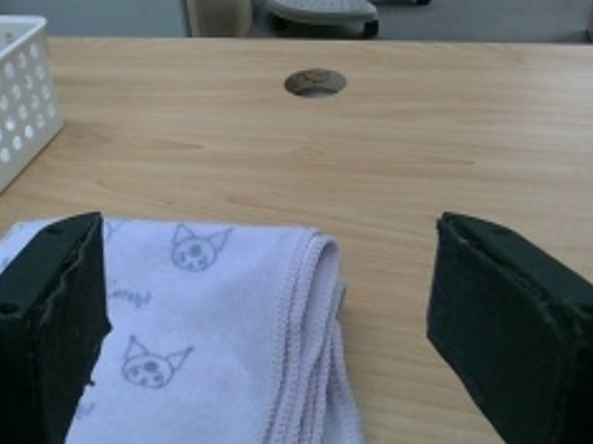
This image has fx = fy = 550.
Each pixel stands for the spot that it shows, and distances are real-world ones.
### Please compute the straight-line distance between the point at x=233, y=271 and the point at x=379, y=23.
roughly 189.1 centimetres

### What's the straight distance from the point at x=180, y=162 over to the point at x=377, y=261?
roughly 15.2 centimetres

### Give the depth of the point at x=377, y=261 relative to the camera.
roughly 28.9 centimetres

